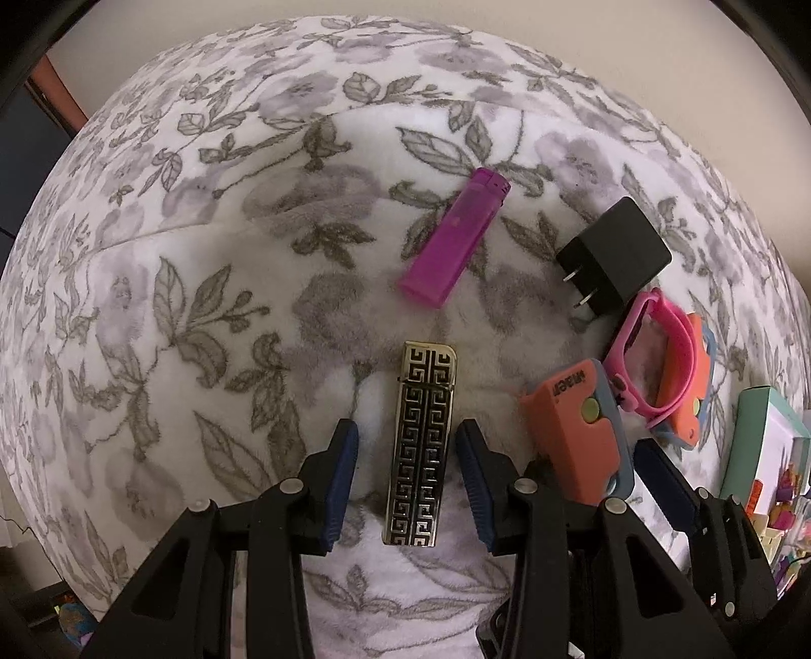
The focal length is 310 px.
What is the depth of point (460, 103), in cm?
14.5
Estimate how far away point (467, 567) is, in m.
0.114
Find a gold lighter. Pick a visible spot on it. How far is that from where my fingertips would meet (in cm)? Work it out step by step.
Where the fingertips would meet: at (403, 429), depth ≈ 13.1 cm
Gold lighter: at (420, 446), depth ≈ 11.0 cm
Ahead = object depth - fingertip depth = 11.0 - 13.1 = -2.1 cm
Right of the fingertips ≈ 0.6 cm
Down from the fingertips ≈ 0.1 cm
Distance = √(ahead² + right² + down²) = √((-2.1)² + 0.6² + 0.1²) = 2.2 cm
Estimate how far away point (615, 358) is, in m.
0.115
